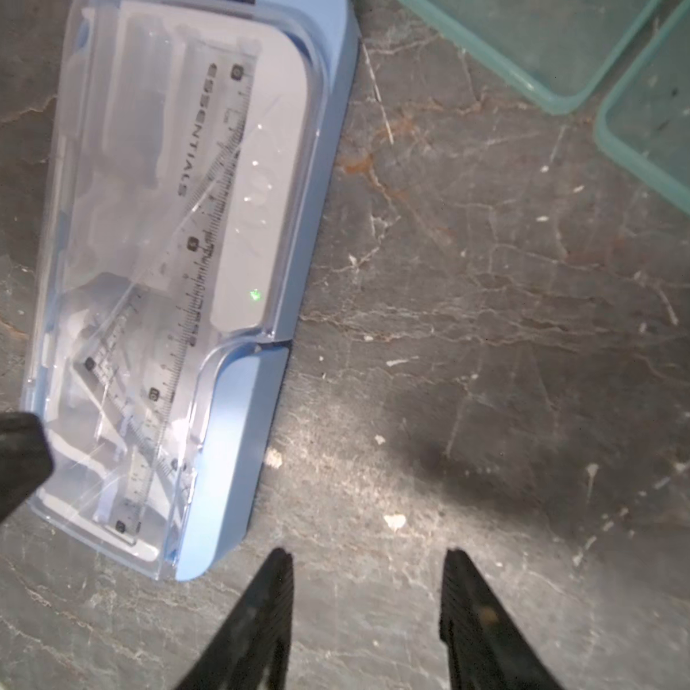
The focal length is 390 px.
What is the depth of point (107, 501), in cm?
15.2
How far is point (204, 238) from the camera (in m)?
0.125
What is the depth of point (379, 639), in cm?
14.1
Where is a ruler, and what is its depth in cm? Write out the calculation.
Position in the image: (137, 363)
Edges: (103, 525), (222, 49)
Apparent size = √((222 - 103)² + (525 - 49)²) = 491 px
Real size ≈ 16.5 cm
Distance from the camera = focal length · real size / apparent size = 390 · 16.5 / 491 = 13.1 cm
